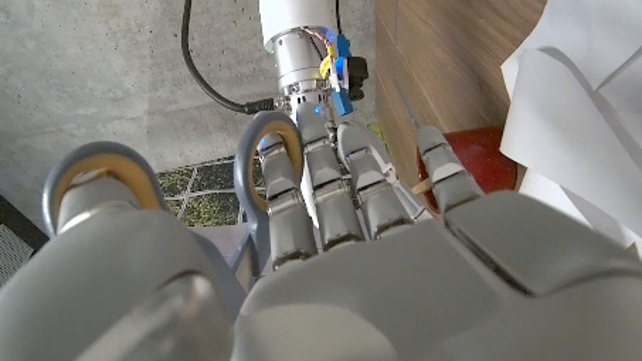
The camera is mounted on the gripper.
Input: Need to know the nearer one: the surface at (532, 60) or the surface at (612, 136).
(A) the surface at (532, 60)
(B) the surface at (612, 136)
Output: (B)
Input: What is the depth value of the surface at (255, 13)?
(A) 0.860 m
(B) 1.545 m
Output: (A)
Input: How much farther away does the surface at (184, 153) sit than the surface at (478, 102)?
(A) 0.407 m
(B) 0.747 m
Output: (B)
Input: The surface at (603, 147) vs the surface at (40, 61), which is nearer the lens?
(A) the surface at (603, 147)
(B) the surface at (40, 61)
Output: (A)
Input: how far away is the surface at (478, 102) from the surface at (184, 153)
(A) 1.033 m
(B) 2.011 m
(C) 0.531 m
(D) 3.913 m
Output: (A)
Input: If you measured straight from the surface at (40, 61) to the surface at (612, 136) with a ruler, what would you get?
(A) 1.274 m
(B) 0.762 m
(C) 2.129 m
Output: (A)
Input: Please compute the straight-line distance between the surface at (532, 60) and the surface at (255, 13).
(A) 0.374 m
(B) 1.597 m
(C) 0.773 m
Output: (C)
